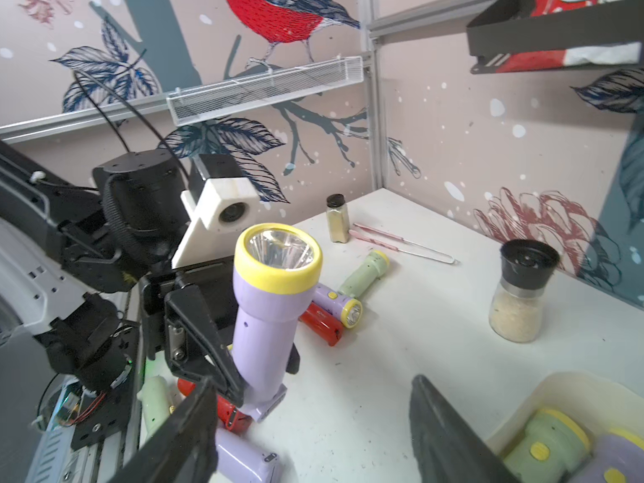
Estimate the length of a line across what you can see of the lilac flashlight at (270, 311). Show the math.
Real size: about 12.3 cm
Edges: (255, 419), (283, 224)
Size in pixels = sqrt((283 - 255)^2 + (419 - 224)^2) = 197 px
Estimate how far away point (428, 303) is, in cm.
49.1
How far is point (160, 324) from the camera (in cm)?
20.6
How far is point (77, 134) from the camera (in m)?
0.583
